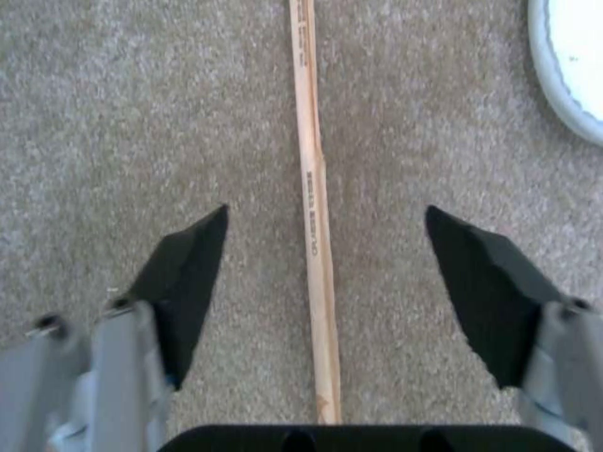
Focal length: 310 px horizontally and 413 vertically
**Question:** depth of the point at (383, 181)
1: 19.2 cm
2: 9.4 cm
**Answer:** 1

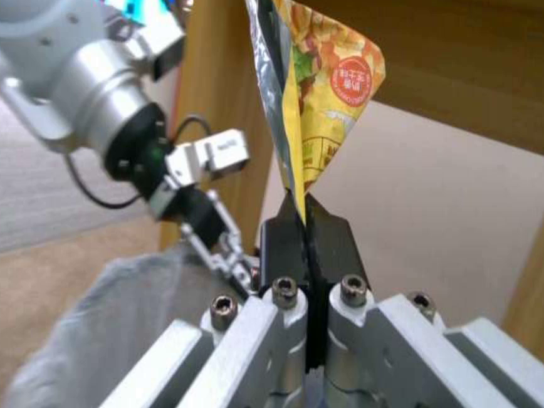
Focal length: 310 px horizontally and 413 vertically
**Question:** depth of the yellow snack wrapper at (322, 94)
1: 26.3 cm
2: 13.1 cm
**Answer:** 2

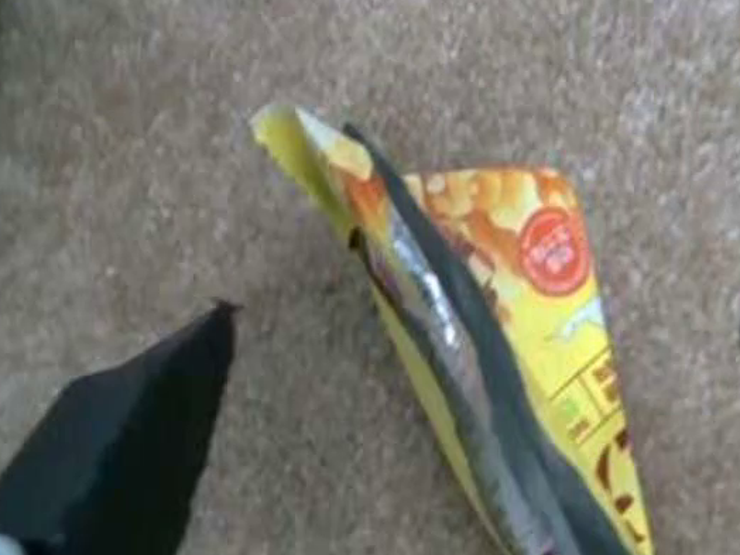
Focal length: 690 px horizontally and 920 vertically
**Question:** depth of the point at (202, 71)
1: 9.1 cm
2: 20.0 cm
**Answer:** 2

